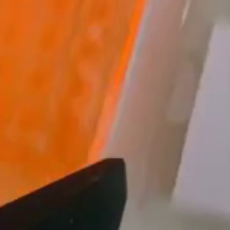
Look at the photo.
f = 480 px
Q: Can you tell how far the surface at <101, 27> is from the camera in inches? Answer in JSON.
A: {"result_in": 8.2}
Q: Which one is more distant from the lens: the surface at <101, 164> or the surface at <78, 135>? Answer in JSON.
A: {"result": "surface at <78, 135>"}
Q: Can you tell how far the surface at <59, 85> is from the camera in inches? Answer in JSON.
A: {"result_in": 8.4}
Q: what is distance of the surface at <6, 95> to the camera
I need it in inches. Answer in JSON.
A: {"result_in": 8.7}
